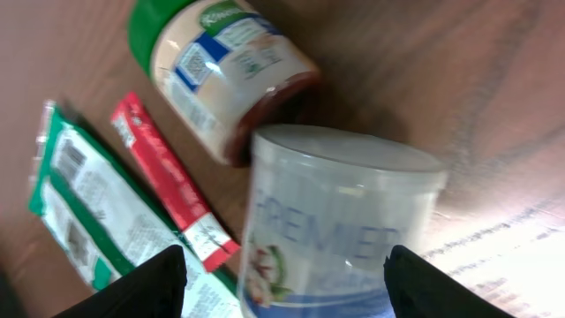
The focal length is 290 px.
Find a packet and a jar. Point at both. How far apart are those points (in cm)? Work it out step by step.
Packet: at (214, 246), depth ≈ 20.4 cm
Jar: at (228, 71), depth ≈ 11.2 cm
Gap in the image plane ≈ 10.0 cm
Depth gap = 20.4 - 11.2 = 9.2 cm
Distance = sqrt(gap in the image plane^2 + depth gap^2) = sqrt(10.0^2 + 9.2^2) = 13.6 cm
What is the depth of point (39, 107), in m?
0.301
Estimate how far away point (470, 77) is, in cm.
13.2
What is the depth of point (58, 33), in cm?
26.8
